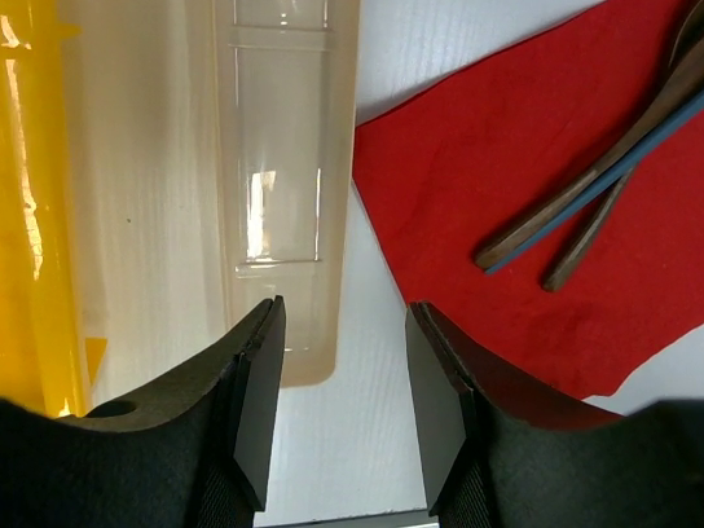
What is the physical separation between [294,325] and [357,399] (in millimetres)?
65

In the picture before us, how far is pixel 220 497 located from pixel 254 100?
15.2 centimetres

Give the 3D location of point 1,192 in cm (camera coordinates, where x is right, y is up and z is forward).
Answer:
(-12.9, 2.6, 18.6)

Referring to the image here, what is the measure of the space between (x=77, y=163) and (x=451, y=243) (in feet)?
0.529

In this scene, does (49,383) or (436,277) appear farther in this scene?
(436,277)

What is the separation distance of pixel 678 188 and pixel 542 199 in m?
0.077

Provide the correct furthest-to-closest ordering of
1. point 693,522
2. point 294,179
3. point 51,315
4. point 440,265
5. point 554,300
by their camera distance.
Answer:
1. point 554,300
2. point 440,265
3. point 294,179
4. point 51,315
5. point 693,522

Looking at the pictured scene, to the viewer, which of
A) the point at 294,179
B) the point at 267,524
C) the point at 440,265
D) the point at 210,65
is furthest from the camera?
the point at 267,524

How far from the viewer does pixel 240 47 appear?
0.182 meters

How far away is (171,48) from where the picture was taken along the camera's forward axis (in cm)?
17.8

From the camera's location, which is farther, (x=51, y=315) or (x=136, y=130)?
(x=136, y=130)

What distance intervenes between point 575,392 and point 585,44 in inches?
8.10

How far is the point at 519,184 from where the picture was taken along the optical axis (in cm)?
23.2

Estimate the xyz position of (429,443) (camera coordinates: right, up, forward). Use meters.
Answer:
(0.017, -0.040, 0.114)

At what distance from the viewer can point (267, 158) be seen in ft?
0.671

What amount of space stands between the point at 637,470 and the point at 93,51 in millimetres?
197

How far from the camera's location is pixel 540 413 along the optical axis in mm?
72

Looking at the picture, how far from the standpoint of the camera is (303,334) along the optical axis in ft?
0.817

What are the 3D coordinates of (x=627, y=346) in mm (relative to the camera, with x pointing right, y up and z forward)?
(164, -49, 301)

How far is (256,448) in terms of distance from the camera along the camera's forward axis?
0.105 meters

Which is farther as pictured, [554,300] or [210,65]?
[554,300]

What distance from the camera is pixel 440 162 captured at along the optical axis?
219 millimetres

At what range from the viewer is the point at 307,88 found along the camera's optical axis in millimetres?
194
